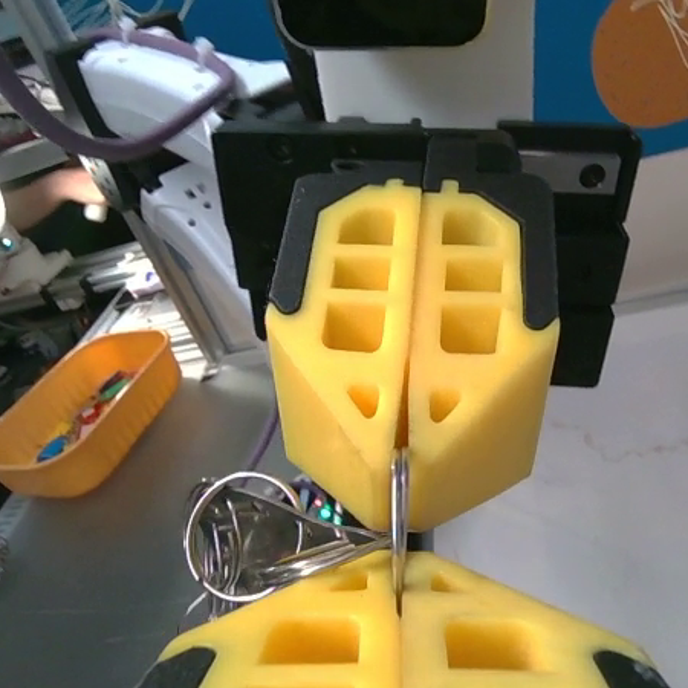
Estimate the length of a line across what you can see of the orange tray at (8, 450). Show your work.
Actual span ≈ 24.6 cm
Edge pixels: (11, 490), (165, 335)
Span in pixels = √((165 - 11)² + (490 - 335)²) = 218 px
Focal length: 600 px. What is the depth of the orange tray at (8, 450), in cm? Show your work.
Distance = focal length × actual span / span in pixels = 600 × 24.6 / 218 = 67.7 cm
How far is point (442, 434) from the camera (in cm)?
8.9
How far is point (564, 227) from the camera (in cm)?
15.1
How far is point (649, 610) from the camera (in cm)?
39.7
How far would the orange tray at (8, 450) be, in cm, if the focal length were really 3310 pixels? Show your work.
Distance = focal length × actual span / span in pixels = 3310 × 24.6 / 218 = 373.5 cm
